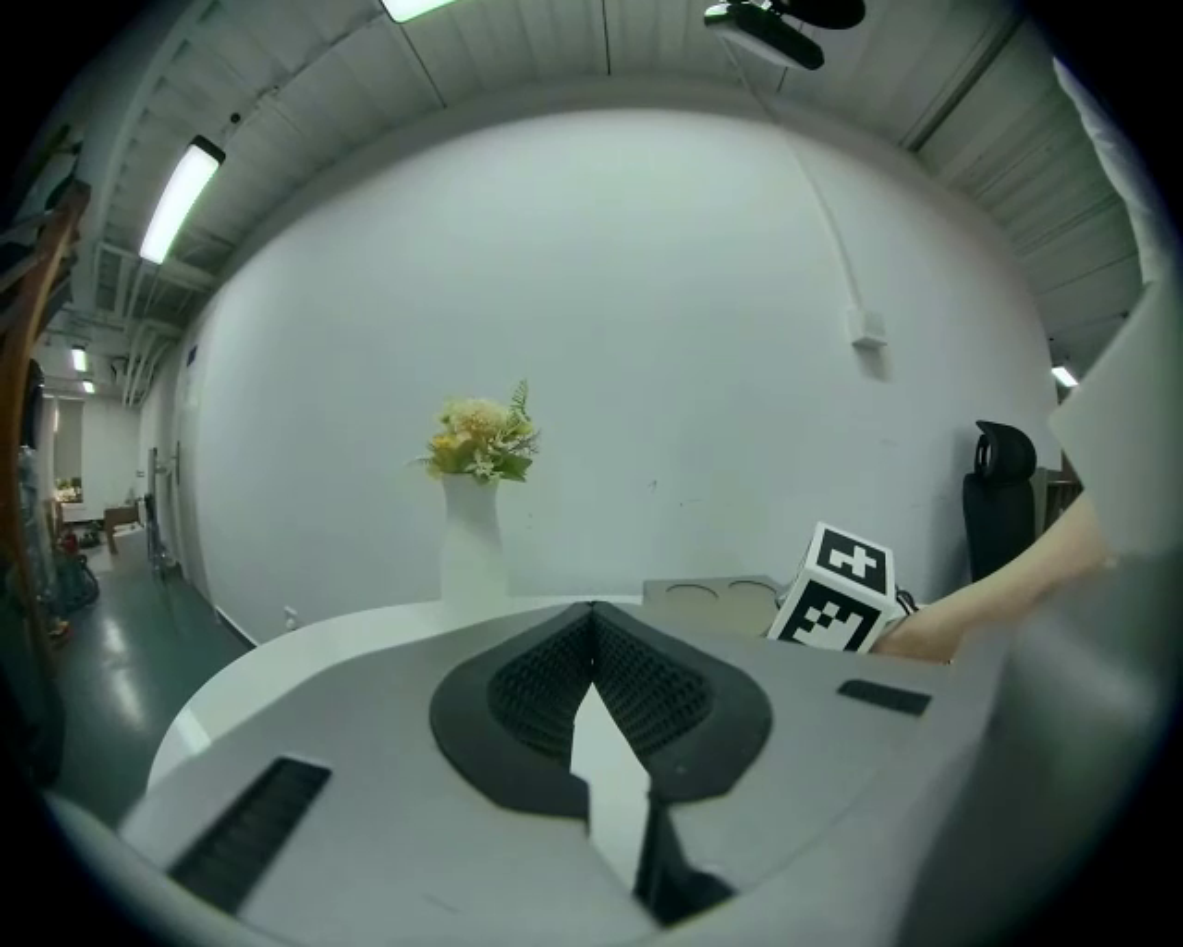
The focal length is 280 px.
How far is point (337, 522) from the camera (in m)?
0.627
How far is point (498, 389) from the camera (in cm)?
56.1
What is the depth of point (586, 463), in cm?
54.3
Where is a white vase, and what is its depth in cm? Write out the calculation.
Pixel: (474, 578)
Edges: (444, 541), (500, 541)
Size in the image = 500 - 444 = 56 px
True size ~ 7.2 cm
Depth = focal length * true size / size in the image = 280 * 7.2 / 56 = 36.0 cm
